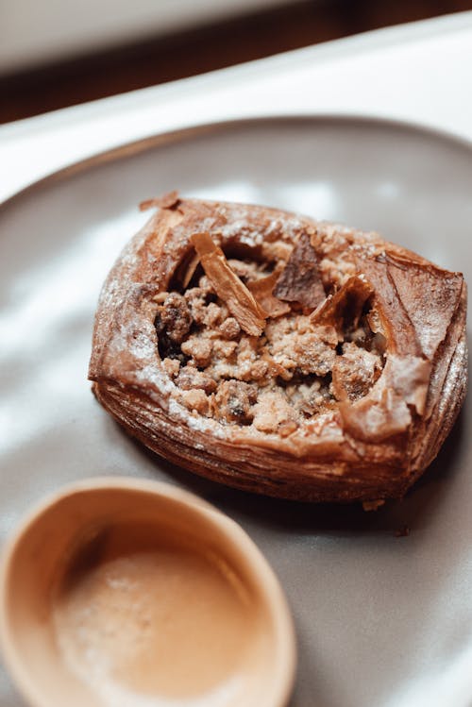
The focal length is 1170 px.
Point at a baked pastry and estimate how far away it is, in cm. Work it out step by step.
Location: (279, 351)
Endpoints: (101, 303), (461, 399)
Apparent size = √((461 - 101)² + (399 - 303)²) = 373 px
Actual size ≈ 10.3 cm
Depth = focal length × actual size / apparent size = 1170 × 10.3 / 373 = 32.3 cm
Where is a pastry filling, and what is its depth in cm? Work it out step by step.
Location: (268, 335)
Endpoints: (155, 320), (383, 350)
Apparent size = √((383 - 155)² + (350 - 320)²) = 230 px
Actual size ≈ 6.4 cm
Depth = focal length × actual size / apparent size = 1170 × 6.4 / 230 = 32.6 cm
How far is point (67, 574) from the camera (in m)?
0.294
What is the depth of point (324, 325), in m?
0.325
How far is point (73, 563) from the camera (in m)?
0.294
